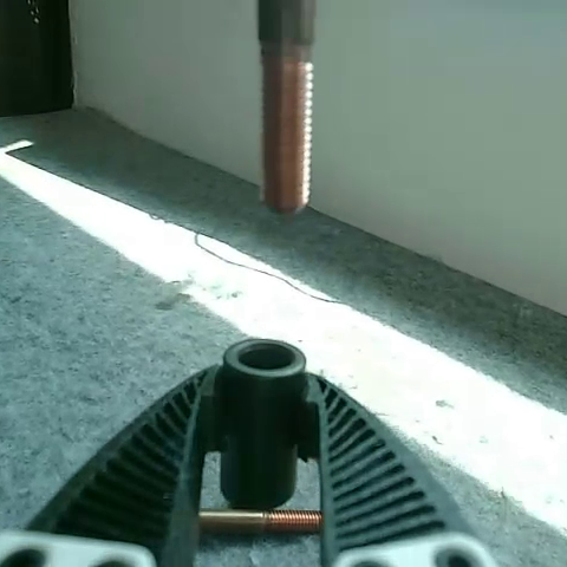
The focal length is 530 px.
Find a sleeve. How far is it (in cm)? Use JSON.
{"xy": [262, 408], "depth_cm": 11.4}
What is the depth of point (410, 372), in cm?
34.2
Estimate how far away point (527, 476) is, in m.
0.28
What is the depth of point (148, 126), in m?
0.66
